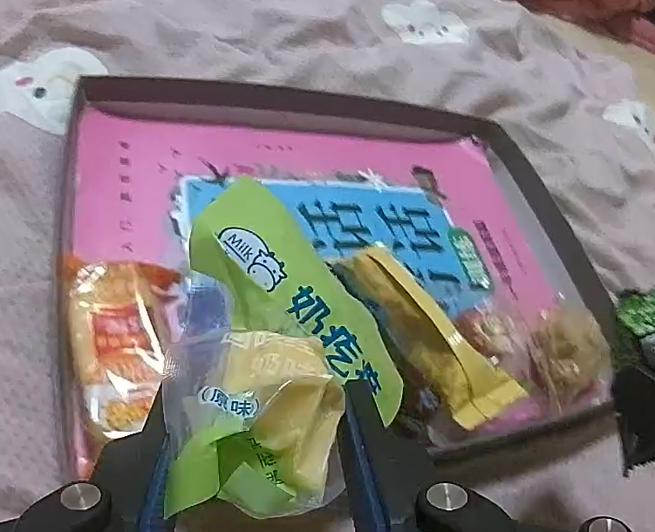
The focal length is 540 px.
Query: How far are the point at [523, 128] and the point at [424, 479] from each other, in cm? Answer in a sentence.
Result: They're about 40.1 centimeters apart.
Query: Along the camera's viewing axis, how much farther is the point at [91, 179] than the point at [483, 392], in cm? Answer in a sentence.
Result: It's 3.5 centimeters farther away.
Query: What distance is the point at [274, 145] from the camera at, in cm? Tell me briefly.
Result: Roughly 32.4 centimeters from the viewpoint.
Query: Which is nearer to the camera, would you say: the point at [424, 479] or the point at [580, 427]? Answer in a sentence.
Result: The point at [424, 479] is nearer.
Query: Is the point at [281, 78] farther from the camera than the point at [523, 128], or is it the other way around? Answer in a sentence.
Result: The point at [523, 128] is further away.
